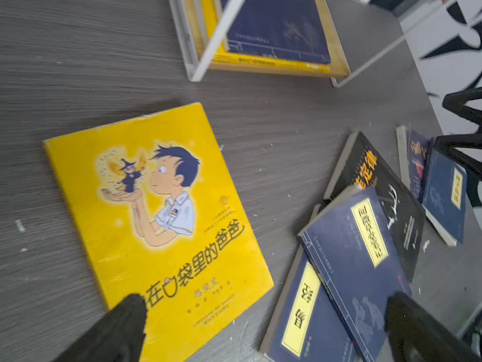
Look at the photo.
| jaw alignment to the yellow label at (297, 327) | right by 1.6 in and down by 8.0 in |
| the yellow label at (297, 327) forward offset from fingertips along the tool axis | 4.9 in |
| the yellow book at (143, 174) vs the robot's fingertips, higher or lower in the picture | higher |
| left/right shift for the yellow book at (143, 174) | left by 4.5 in |
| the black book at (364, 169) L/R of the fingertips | right |
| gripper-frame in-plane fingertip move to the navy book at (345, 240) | right by 4.6 in and down by 6.4 in |
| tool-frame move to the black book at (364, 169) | right by 6.8 in, down by 4.7 in and forward by 12.8 in |
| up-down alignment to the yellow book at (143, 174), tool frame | down by 1.3 in |
